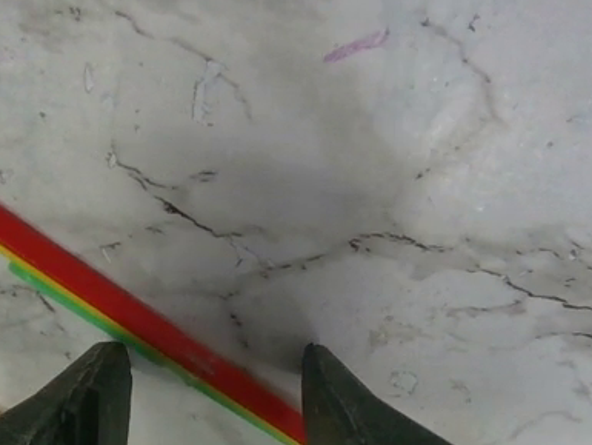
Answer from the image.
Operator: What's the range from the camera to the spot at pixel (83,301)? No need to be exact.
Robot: 14cm
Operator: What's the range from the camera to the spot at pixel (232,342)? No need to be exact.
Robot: 15cm
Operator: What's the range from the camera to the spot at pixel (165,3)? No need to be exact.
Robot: 11cm
